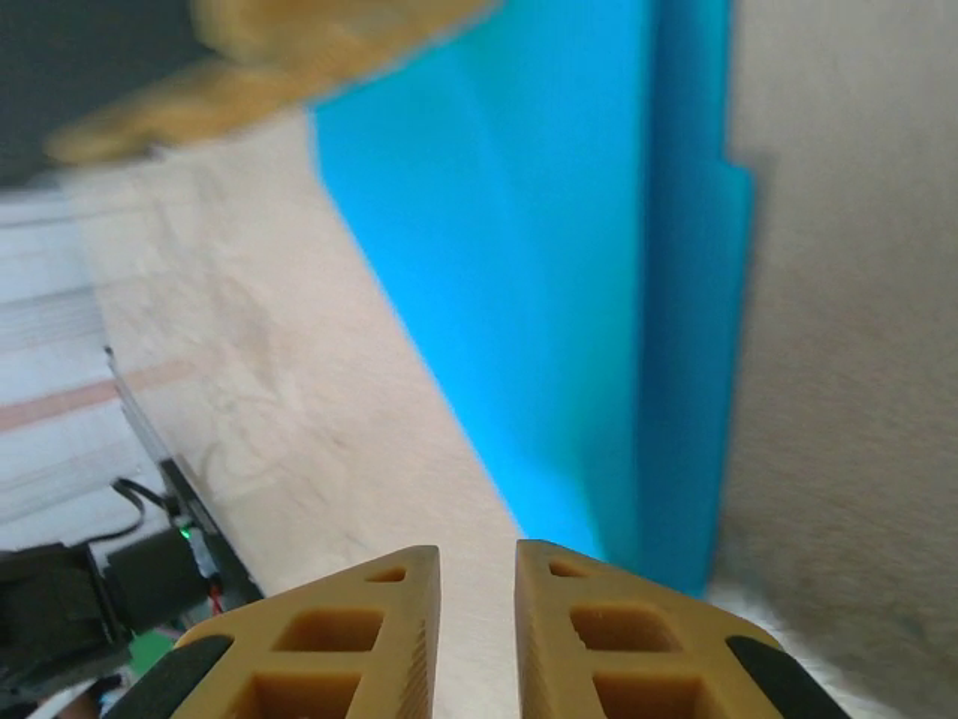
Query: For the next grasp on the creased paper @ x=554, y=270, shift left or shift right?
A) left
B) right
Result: B
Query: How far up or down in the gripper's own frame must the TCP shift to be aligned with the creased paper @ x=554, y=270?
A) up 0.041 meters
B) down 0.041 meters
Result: A
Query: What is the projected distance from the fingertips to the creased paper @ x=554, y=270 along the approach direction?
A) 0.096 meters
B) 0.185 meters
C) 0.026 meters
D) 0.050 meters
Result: C
